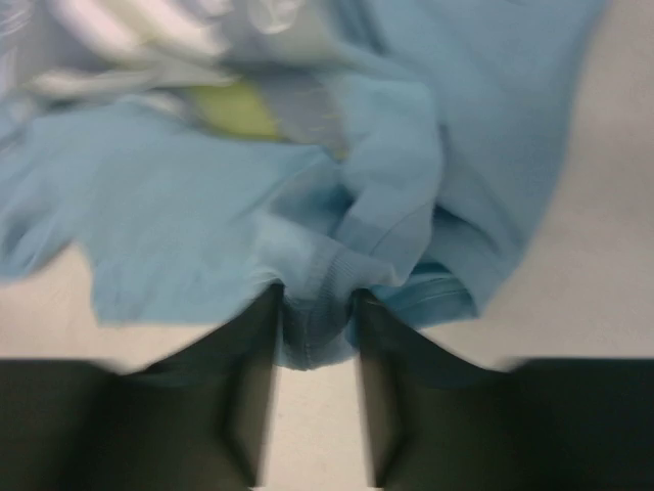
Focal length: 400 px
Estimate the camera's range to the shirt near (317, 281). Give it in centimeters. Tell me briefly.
The shirt near (317, 281) is at a depth of 13.6 cm.
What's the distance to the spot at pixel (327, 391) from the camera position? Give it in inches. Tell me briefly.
Relative to the camera, the spot at pixel (327, 391) sits at a depth of 11.9 in.
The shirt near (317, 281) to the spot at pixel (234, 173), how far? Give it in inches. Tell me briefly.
The distance separating the shirt near (317, 281) and the spot at pixel (234, 173) is roughly 4.9 in.
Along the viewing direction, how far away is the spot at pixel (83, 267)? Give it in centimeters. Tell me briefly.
Along the camera's viewing axis, the spot at pixel (83, 267) is 31.6 cm out.
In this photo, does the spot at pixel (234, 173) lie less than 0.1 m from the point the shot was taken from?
nope
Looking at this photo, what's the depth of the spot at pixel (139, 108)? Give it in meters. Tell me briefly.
The spot at pixel (139, 108) appears at a camera distance of 0.237 m.
